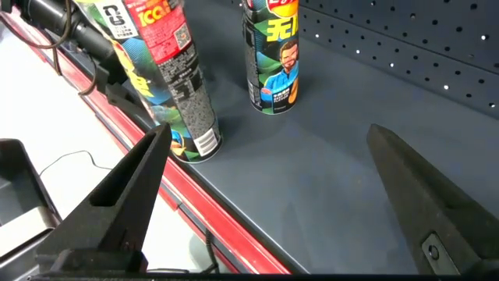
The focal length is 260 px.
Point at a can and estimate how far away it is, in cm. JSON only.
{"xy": [270, 15], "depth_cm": 24.1}
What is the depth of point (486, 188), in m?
0.256
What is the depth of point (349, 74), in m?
0.366
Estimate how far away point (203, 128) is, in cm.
26.7
